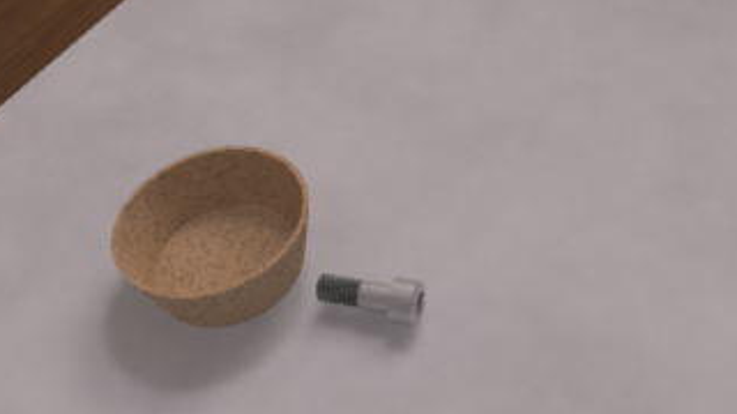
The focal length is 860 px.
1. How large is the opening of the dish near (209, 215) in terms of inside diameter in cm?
about 6.8 cm
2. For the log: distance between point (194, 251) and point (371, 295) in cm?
about 7.9 cm
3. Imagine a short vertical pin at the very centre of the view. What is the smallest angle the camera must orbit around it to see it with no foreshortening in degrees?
about 46°
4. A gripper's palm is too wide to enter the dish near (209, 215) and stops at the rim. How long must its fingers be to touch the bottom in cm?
about 2.4 cm
